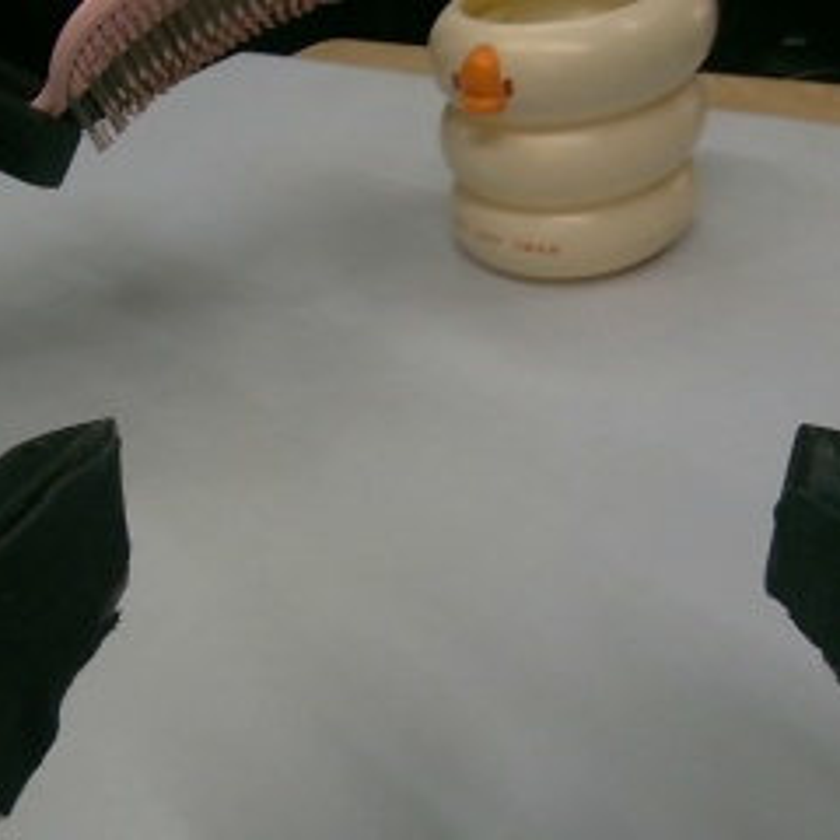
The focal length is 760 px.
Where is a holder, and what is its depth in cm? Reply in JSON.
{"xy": [575, 159], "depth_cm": 26.7}
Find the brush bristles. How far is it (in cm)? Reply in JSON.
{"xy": [155, 43], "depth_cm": 23.9}
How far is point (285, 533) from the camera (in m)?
0.238
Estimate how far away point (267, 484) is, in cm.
25.5
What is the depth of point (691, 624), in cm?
19.0
